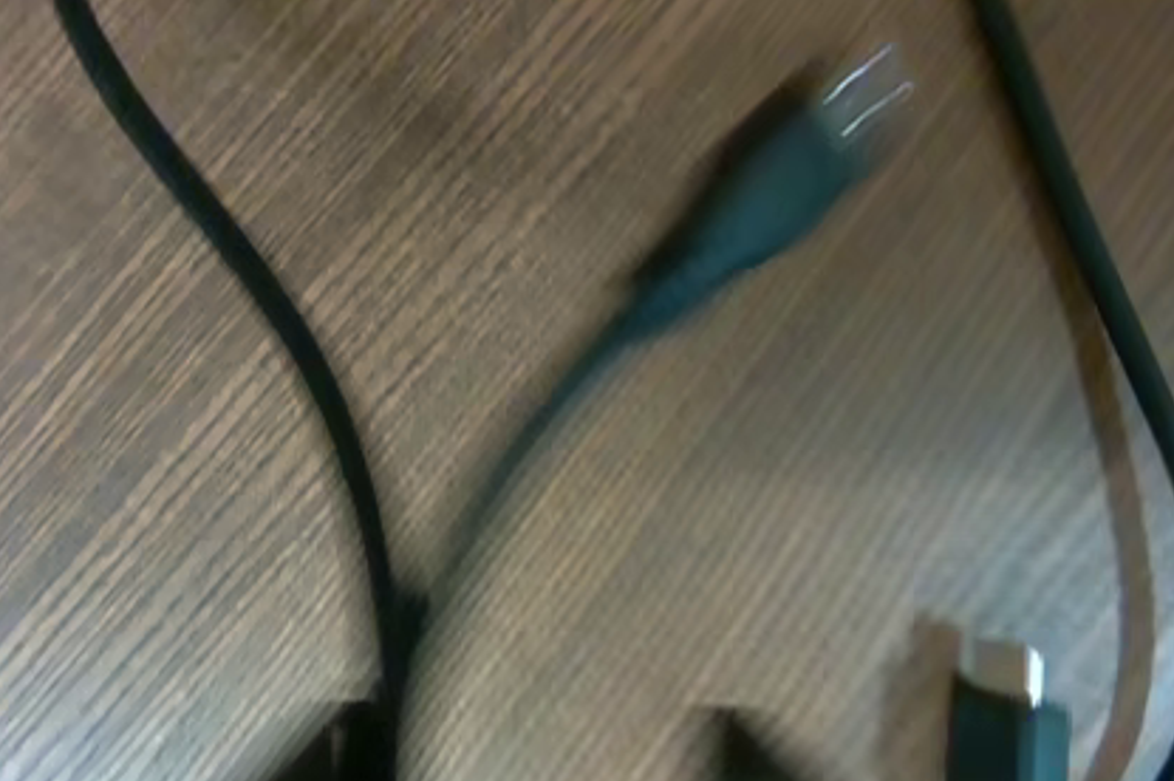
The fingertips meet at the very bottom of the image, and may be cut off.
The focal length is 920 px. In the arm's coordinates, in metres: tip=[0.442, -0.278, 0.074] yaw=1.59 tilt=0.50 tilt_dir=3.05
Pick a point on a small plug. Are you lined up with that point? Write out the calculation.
Small plug: at (1008, 728)
Spot straight below the gripper: (517, 626)
Gap right in the picture ≈ 0.095 m
Gap up in the picture ≈ -0.020 m
Picture right, in the arm's axes = (cos(yaw), sin(yaw)) = (cos(1.59), sin(1.59)) = (-0.019, 1.000)
Picture up, in the arm's axes = (-sin(yaw), cos(yaw)) = (-1.000, -0.019)
Move = gap right · picture right + gap up · picture up = 0.095 · (-0.019, 1.000) + (-0.020) · (-1.000, -0.019) = (0.018, 0.095) m
Goal = tip + move = (0.442, -0.278) + (0.018, 0.095) = (0.460, -0.183) m
Distance to move = √(0.018² + 0.095²) = 0.097 m
Lined up (within 0.02 m)? 0.097 ≥ 0.02, so no
